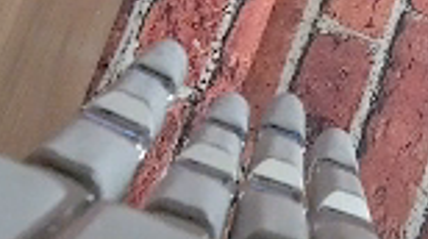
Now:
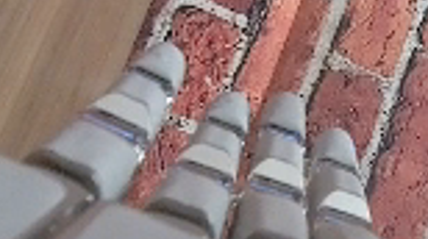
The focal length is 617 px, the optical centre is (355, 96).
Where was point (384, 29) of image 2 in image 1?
out of view
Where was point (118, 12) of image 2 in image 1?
out of view
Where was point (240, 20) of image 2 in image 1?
out of view
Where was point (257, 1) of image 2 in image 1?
out of view
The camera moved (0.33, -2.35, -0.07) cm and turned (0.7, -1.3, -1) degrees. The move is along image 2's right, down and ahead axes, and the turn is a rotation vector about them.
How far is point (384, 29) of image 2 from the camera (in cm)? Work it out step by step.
In image 1: out of view, so can't triangulate
Estimated depth ≈ 55.2 cm
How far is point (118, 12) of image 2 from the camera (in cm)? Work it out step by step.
In image 1: out of view, so can't triangulate
Estimated depth ≈ 42.8 cm
